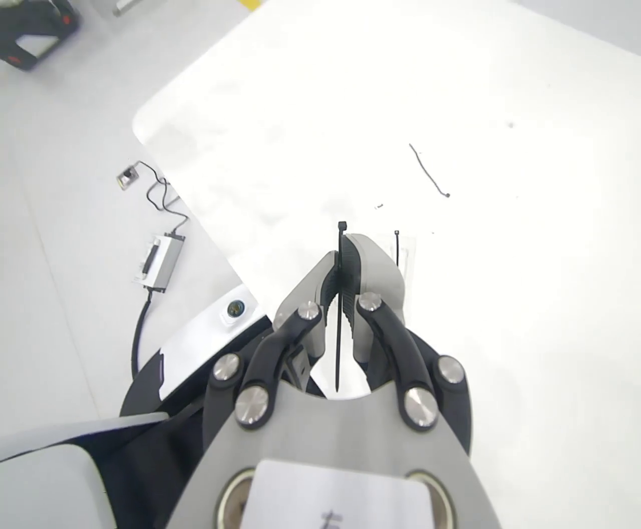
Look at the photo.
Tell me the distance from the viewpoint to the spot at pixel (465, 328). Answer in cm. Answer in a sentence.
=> The distance between the camera and the spot at pixel (465, 328) comes out to 25.3 centimeters.
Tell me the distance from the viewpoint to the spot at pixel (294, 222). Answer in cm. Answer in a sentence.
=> The distance between the camera and the spot at pixel (294, 222) comes out to 32.1 centimeters.
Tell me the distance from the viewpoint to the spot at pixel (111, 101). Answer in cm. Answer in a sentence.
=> The distance between the camera and the spot at pixel (111, 101) comes out to 151.6 centimeters.
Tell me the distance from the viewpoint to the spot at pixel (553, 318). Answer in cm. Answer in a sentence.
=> The distance between the camera and the spot at pixel (553, 318) comes out to 24.1 centimeters.
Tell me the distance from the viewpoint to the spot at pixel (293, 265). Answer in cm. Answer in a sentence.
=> The distance between the camera and the spot at pixel (293, 265) comes out to 30.5 centimeters.
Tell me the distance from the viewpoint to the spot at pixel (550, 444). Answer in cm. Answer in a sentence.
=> The distance between the camera and the spot at pixel (550, 444) comes out to 21.7 centimeters.
